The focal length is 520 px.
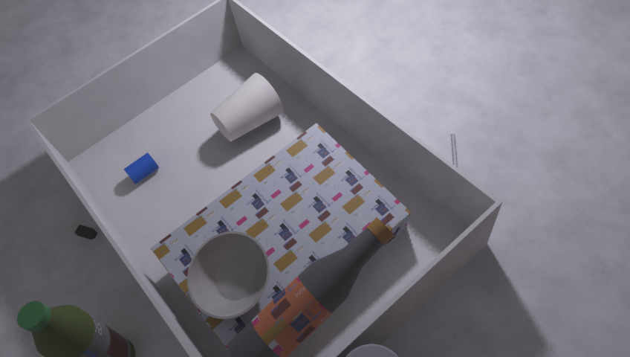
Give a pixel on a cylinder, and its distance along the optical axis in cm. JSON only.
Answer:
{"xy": [141, 168], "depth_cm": 85.4}

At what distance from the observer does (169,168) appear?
34.73 inches

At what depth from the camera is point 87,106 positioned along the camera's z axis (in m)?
0.87

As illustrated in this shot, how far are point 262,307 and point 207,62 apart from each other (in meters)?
0.52

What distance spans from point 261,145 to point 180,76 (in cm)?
22.3

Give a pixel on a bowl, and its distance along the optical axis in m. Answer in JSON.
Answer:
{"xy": [228, 274], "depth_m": 0.686}

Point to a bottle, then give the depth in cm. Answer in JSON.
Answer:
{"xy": [308, 298], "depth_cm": 59.0}

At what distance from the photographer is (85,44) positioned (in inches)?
42.78

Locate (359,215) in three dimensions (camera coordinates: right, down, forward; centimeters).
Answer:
(6.3, 5.1, 72.5)

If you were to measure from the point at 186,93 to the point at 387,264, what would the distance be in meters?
0.50

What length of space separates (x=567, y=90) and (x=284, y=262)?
55.9 cm

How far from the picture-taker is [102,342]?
635 mm

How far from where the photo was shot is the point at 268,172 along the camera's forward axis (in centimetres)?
76.2

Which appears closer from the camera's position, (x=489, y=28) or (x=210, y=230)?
(x=210, y=230)

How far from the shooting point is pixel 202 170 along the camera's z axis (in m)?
0.87

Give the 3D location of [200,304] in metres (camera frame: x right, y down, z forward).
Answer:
(-0.144, 0.158, 0.653)

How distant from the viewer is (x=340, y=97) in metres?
0.81

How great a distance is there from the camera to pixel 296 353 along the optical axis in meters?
0.69

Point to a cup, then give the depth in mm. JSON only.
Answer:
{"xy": [247, 108], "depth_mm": 844}

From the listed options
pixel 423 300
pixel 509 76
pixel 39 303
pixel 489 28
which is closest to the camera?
pixel 39 303

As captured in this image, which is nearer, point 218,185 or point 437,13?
point 218,185
